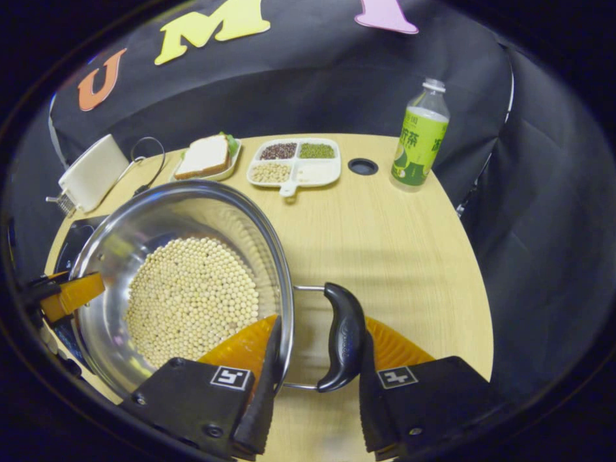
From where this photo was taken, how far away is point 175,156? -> 450 mm.
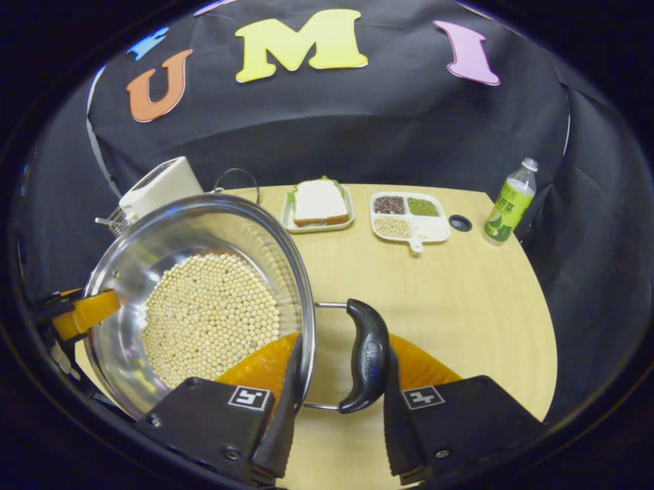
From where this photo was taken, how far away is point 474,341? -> 245 mm.
